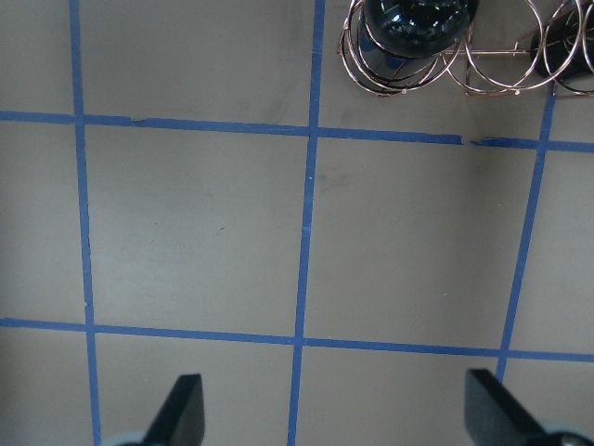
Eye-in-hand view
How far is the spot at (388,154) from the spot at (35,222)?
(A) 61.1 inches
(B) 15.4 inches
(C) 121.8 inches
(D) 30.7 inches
B
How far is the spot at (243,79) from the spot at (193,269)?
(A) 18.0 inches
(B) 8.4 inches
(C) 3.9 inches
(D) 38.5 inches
B
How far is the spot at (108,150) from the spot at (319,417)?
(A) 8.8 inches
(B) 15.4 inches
B
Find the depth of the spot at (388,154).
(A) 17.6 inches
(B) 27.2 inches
A
